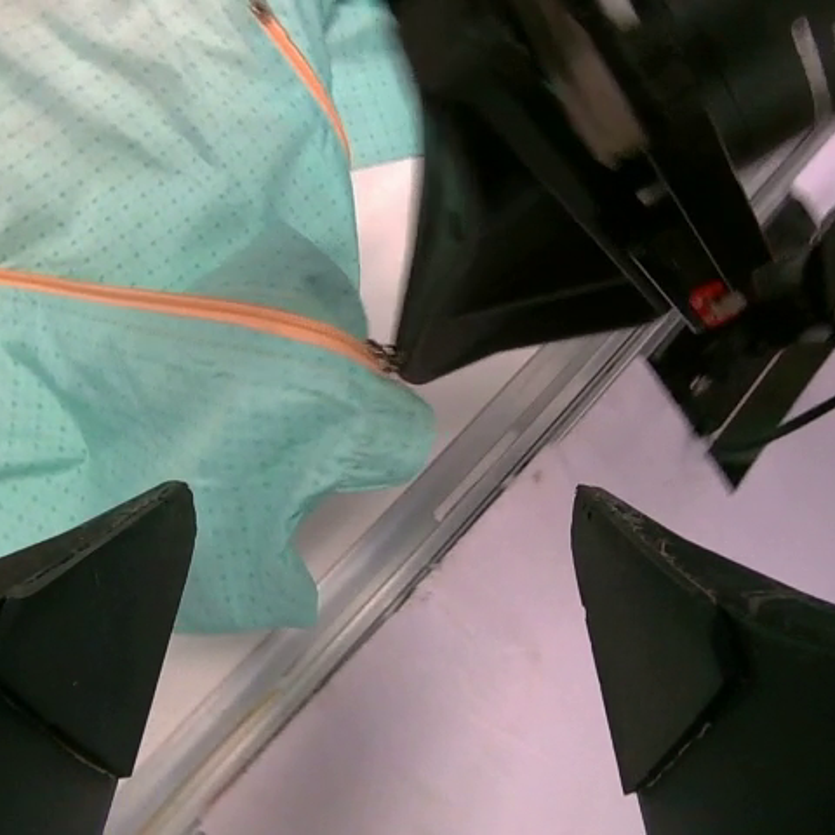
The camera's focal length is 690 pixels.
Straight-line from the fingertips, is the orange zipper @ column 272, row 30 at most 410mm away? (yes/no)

Yes.

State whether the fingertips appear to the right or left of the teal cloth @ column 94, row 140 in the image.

Right.

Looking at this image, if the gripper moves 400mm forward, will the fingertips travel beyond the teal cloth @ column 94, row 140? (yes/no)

Yes.

